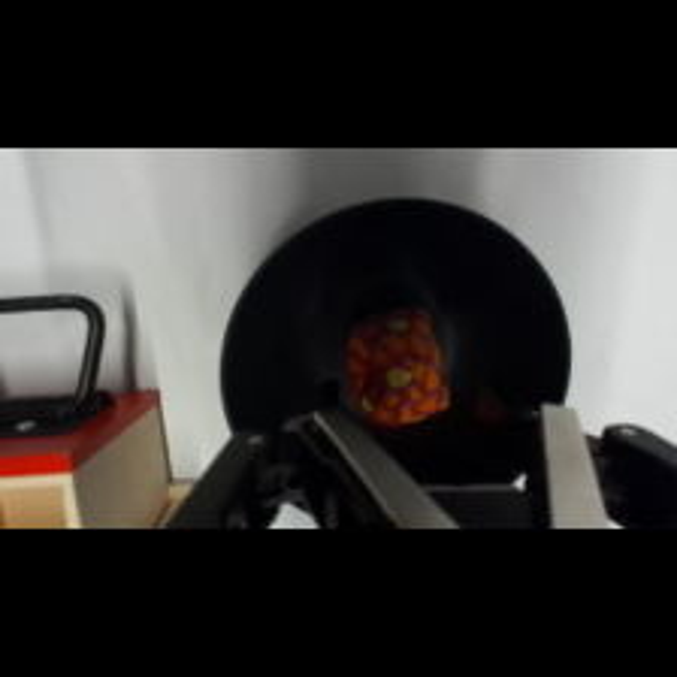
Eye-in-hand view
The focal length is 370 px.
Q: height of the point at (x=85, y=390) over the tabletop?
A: 45 millimeters
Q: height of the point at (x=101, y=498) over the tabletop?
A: 69 millimeters
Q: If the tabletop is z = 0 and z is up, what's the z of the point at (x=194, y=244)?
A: 0 millimeters
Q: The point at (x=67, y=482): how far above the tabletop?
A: 86 millimeters
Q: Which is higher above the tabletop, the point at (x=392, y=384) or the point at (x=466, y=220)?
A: the point at (x=466, y=220)
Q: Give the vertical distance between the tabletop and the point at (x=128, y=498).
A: 49 millimeters
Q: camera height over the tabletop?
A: 229 millimeters
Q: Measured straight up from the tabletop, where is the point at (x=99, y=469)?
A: 68 millimeters
